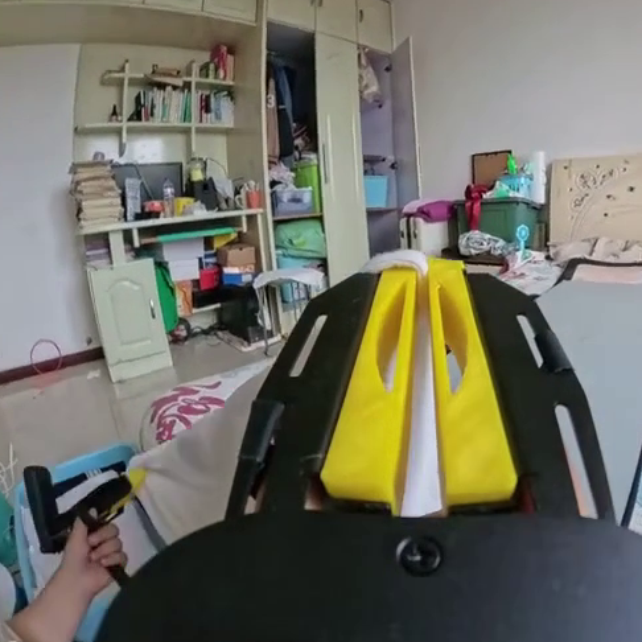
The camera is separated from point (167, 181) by 4.47 m.
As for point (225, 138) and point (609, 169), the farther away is point (225, 138).
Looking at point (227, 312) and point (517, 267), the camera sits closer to point (517, 267).
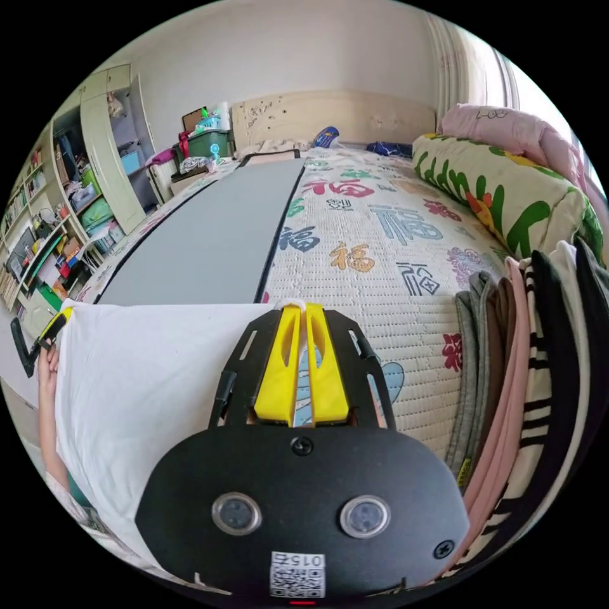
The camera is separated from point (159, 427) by 0.24 m.
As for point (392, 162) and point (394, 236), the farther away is point (392, 162).
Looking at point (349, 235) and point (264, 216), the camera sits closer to point (349, 235).
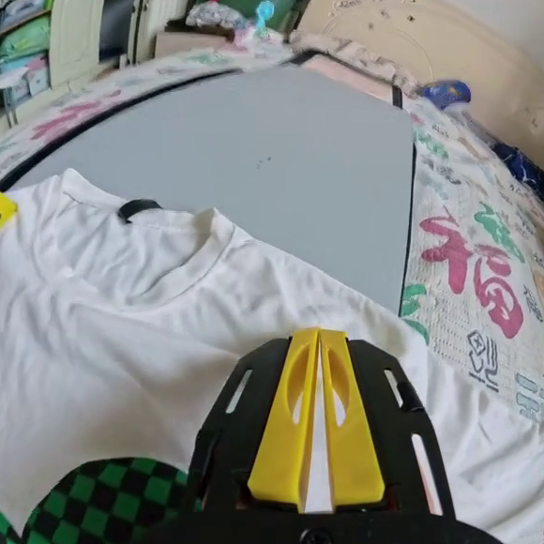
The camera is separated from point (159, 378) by 0.30 m.
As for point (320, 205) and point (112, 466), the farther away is point (320, 205).
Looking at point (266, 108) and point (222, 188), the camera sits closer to point (222, 188).
